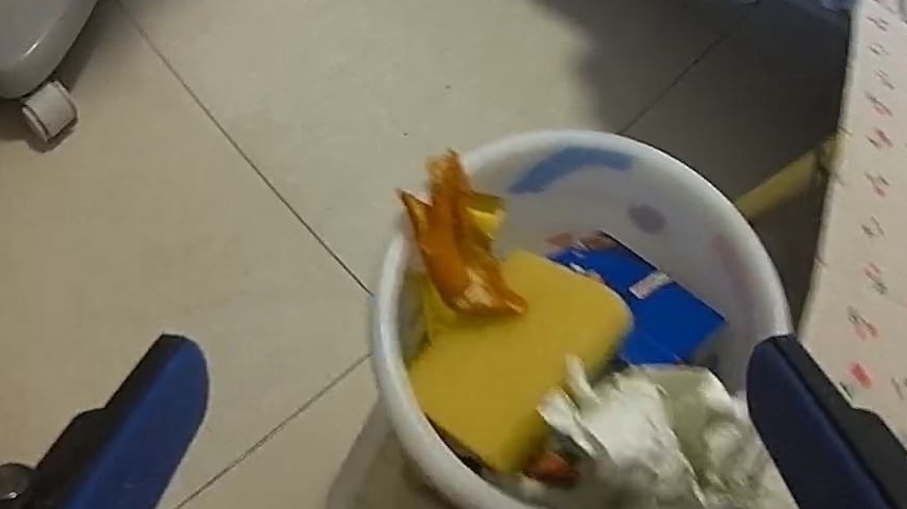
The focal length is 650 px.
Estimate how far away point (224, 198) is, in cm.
60.8
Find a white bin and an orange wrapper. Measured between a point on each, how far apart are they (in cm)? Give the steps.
White bin: pixel (563, 185), depth ≈ 33.0 cm
Orange wrapper: pixel (458, 223), depth ≈ 26.1 cm
Gap across the image ≈ 5.3 cm
Depth gap = 33.0 - 26.1 = 6.9 cm
Distance = √(gap across the image² + depth gap²) = √(5.3² + 6.9²) = 8.7 cm
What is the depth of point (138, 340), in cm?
51.4
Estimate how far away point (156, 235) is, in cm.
57.4
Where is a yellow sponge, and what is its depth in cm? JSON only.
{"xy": [481, 380], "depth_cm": 24.5}
